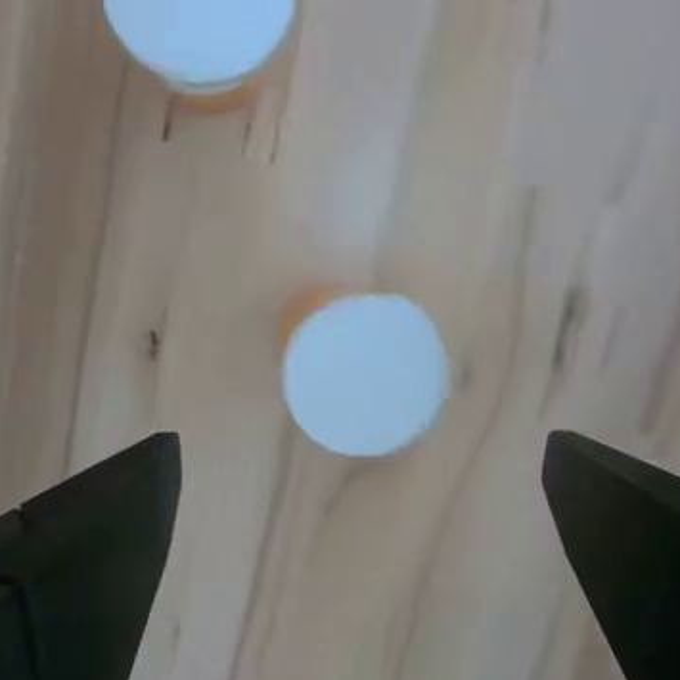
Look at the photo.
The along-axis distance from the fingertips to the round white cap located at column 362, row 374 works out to 5.7 cm.
